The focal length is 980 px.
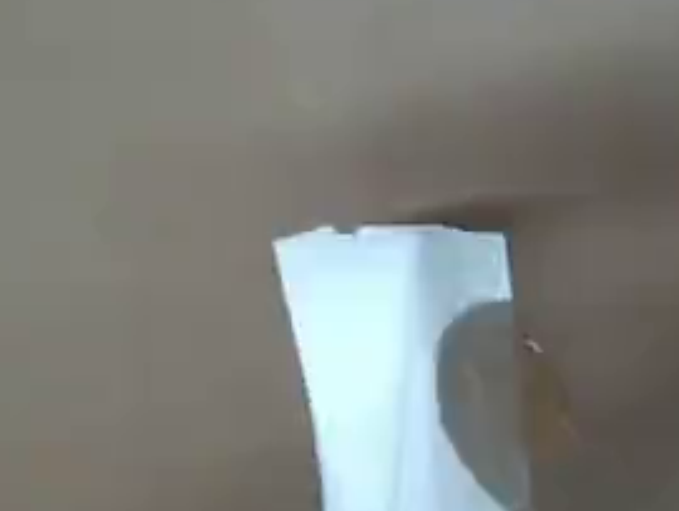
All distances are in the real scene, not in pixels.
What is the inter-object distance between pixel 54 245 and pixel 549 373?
13.1 centimetres

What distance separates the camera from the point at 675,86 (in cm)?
21.1

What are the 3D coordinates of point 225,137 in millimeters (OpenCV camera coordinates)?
(-27, -28, 241)

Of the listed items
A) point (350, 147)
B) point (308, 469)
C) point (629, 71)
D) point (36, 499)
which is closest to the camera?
point (629, 71)

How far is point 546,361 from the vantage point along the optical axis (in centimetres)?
23.4

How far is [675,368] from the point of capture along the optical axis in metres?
0.227

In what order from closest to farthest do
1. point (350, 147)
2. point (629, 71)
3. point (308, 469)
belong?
point (629, 71)
point (350, 147)
point (308, 469)

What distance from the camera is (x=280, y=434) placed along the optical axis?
0.258 meters

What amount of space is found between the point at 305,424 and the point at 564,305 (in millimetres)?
75

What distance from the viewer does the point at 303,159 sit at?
0.237 meters

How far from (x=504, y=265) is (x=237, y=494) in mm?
99

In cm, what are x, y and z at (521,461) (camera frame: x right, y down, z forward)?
(4.7, 5.3, 24.3)

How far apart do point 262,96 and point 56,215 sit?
64 mm

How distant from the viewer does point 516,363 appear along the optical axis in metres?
0.236

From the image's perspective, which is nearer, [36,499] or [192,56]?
[192,56]

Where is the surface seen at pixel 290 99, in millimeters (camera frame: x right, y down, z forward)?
(-11, -36, 235)

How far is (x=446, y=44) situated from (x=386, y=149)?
0.028 meters

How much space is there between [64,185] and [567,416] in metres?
0.139

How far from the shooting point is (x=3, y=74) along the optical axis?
252 mm

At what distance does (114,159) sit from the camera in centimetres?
25.0

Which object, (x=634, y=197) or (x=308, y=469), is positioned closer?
(x=634, y=197)

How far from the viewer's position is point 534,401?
0.781ft
